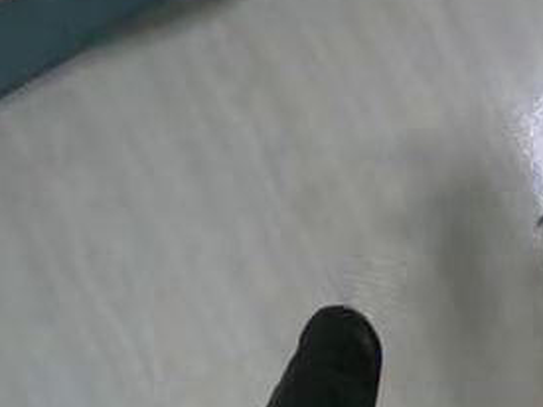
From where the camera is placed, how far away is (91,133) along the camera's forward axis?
29.08 inches

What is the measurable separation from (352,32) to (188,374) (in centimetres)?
32.0

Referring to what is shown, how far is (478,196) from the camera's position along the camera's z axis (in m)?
0.619

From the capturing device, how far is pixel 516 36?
607mm

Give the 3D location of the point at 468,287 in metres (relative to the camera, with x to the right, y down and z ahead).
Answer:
(0.155, 0.067, 0.623)

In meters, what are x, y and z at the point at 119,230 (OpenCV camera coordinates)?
(-0.129, 0.024, 0.732)

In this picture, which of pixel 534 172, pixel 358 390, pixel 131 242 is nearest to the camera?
pixel 358 390

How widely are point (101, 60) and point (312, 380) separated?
68.2cm

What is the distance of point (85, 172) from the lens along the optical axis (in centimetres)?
74.2

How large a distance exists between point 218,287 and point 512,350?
251 millimetres

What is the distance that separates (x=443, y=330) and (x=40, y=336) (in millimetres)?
364

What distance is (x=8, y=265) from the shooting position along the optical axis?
2.537 feet

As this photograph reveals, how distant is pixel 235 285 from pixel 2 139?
0.253 meters

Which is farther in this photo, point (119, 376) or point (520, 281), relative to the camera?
point (119, 376)

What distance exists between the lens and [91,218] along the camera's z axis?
741 mm

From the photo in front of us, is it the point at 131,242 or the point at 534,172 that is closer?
the point at 534,172

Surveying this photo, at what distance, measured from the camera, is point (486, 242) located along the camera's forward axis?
617mm

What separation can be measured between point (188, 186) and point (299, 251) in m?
0.112

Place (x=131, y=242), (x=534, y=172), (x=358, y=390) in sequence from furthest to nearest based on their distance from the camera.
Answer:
(x=131, y=242), (x=534, y=172), (x=358, y=390)

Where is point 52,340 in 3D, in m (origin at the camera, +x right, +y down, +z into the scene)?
(-0.192, 0.123, 0.759)

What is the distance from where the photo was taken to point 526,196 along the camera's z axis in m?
0.606

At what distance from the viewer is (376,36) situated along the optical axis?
0.646 m
